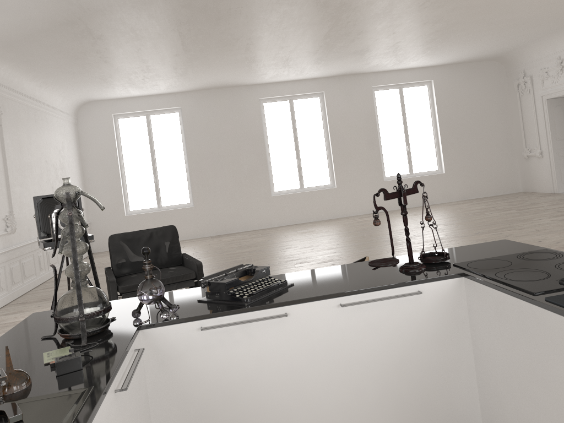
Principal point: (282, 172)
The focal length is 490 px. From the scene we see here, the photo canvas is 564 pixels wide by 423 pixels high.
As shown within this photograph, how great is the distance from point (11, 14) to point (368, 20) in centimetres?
539

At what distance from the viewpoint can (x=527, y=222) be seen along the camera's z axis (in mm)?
8594

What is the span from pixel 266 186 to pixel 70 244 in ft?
36.0

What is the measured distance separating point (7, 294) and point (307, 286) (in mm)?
6664

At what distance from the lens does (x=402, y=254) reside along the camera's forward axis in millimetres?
7241

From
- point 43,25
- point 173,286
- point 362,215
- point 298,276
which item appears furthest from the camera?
point 362,215

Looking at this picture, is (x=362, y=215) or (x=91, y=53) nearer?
(x=91, y=53)

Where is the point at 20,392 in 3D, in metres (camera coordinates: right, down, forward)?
(-0.79, 0.67, 1.48)

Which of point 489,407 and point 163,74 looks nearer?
point 489,407

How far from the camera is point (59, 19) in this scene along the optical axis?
6448 mm

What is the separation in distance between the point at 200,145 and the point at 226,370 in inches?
430

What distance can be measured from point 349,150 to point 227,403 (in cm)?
1147

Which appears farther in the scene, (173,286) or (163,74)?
(163,74)

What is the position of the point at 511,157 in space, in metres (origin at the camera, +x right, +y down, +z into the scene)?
(6.53, -0.42, 13.87)

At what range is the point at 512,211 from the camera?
10176 millimetres

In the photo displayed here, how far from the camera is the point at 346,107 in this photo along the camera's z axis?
1326 cm

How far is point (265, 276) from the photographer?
96.5 inches

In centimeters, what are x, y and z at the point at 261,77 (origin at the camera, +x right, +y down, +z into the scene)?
(-51, -235, 1211)

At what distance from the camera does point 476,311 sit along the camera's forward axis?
2.15 m

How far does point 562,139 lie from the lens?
12.4 metres

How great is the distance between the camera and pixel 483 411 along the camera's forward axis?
220 cm

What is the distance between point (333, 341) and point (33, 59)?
784 cm

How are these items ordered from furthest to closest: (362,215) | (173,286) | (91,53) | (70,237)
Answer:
1. (362,215)
2. (91,53)
3. (173,286)
4. (70,237)
